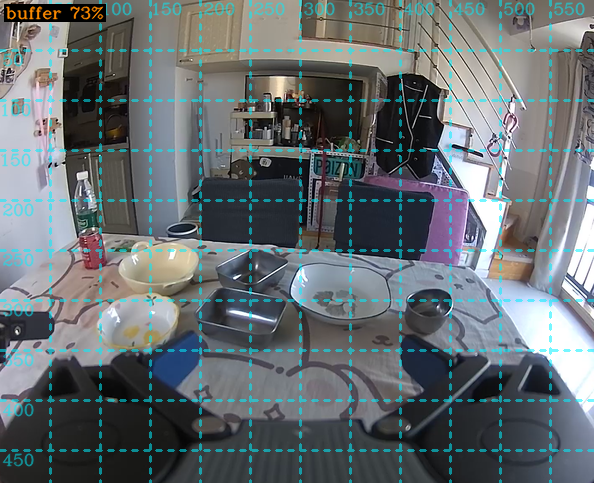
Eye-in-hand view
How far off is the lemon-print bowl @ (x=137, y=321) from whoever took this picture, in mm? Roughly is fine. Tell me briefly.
Maybe 492 millimetres.
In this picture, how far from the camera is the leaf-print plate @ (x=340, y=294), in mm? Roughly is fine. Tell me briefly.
Depth: 634 millimetres.
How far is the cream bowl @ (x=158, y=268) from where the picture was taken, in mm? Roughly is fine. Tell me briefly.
About 657 millimetres from the camera.
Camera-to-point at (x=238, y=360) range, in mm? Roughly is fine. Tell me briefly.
Around 446 millimetres.
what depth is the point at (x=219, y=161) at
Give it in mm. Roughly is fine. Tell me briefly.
About 2719 millimetres from the camera.
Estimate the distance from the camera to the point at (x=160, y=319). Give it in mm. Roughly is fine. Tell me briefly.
503 millimetres.
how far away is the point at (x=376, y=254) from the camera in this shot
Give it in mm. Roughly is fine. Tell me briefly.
Looks like 1265 millimetres.
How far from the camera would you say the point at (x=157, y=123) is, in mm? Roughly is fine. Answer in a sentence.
It's 2113 millimetres away.
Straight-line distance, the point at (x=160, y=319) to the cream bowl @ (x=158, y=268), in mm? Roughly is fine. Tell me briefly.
About 187 millimetres, straight-line.
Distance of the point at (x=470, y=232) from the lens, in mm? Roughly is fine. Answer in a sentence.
The camera is 2225 millimetres from the point at (x=470, y=232).
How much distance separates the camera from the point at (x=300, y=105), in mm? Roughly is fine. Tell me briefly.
Maybe 2131 millimetres.
